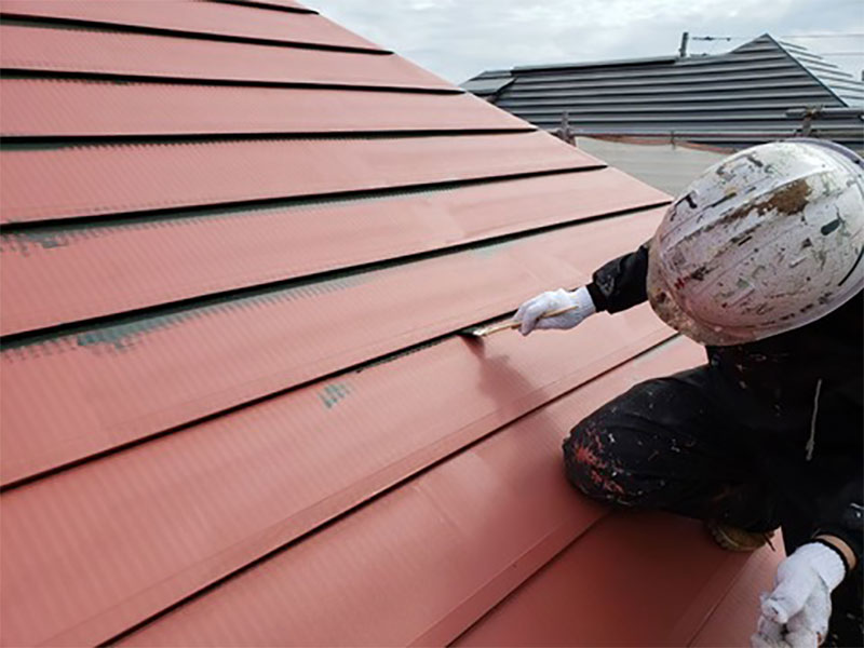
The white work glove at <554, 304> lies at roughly 1.35 m from the camera.
